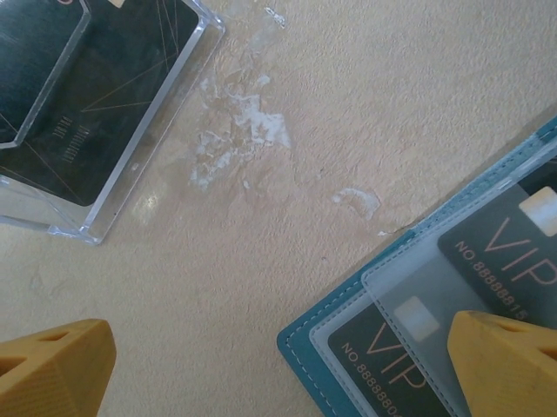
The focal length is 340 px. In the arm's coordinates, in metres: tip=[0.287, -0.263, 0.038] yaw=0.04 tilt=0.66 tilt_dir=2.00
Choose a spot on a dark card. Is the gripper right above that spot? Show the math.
Dark card: at (364, 345)
Where the gripper would land: (294, 317)
Offset right in the image ≈ 0.023 m
Offset up in the image ≈ -0.006 m
Image right, in the arm's axes = (cos(yaw), sin(yaw)) = (cos(0.04), sin(0.04)) = (0.999, 0.040)
Image up, in the arm's axes = (-sin(yaw), cos(yaw)) = (-0.040, 0.999)
Move = offset right × image right + offset up × image up = 0.023 × (0.999, 0.040) + (-0.006) × (-0.040, 0.999) = (0.023, -0.005) m
Target = tip + move = (0.287, -0.263) + (0.023, -0.005) = (0.310, -0.268) m
Length of the move = √(0.023² + (-0.005)²) = 0.024 m
Lined up (within 0.02 m)? 0.024 ≥ 0.02, so no
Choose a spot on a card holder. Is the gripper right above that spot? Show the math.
Card holder: at (351, 316)
Where the gripper would land: (294, 317)
Offset right in the image ≈ 0.018 m
Offset up in the image ≈ 0.002 m
Image right, in the arm's axes = (cos(yaw), sin(yaw)) = (cos(0.04), sin(0.04)) = (0.999, 0.040)
Image up, in the arm's axes = (-sin(yaw), cos(yaw)) = (-0.040, 0.999)
Move = offset right × image right + offset up × image up = 0.018 × (0.999, 0.040) + 0.002 × (-0.040, 0.999) = (0.018, 0.003) m
Target = tip + move = (0.287, -0.263) + (0.018, 0.003) = (0.305, -0.260) m
Length of the move = √(0.018² + 0.003²) = 0.018 m
Lined up (within 0.02 m)? 0.018 < 0.02, so yes
